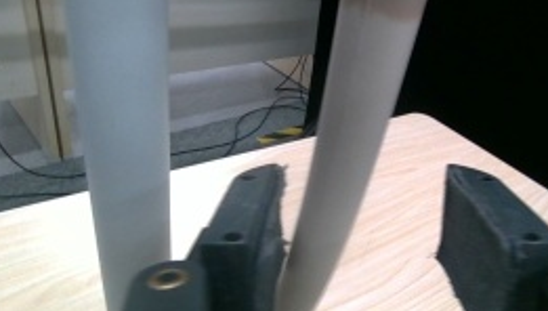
Question: Between the pole at column 116, row 110 and the point at column 253, row 101, which is at greater depth?
Answer: The point at column 253, row 101 is further.

Question: Tell me the distance between the point at column 399, row 293 and the point at column 26, row 131. A rough figure will do.
Answer: Looks like 132 cm.

